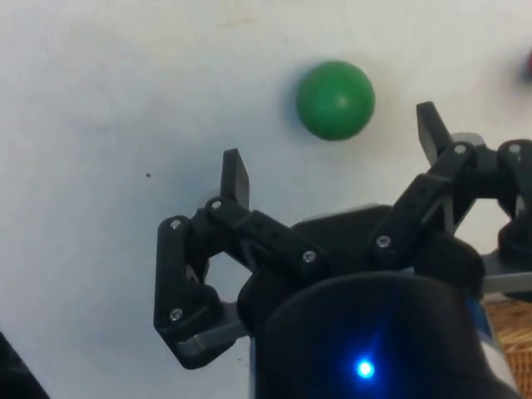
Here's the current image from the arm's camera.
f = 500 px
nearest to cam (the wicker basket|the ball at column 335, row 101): The ball.
